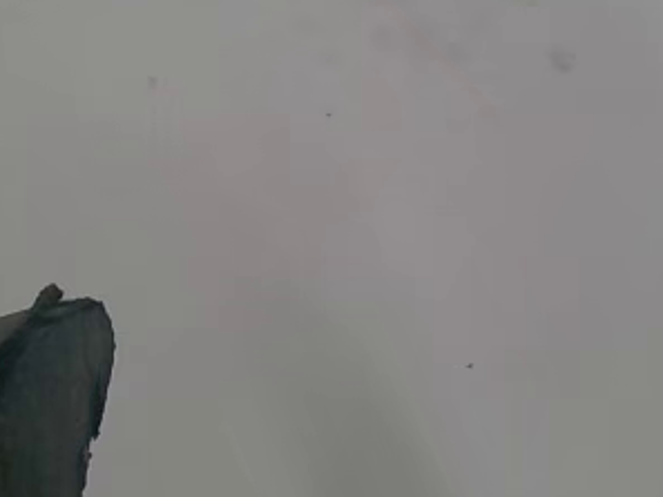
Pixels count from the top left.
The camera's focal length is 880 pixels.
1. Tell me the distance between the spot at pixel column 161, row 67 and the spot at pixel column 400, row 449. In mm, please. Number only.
89
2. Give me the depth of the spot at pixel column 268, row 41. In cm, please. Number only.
19.0
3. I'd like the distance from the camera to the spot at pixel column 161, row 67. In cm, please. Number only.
17.9
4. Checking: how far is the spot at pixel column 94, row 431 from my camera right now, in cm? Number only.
10.1
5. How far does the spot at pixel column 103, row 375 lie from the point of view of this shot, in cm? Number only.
10.3
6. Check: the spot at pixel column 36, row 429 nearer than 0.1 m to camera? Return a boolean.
True
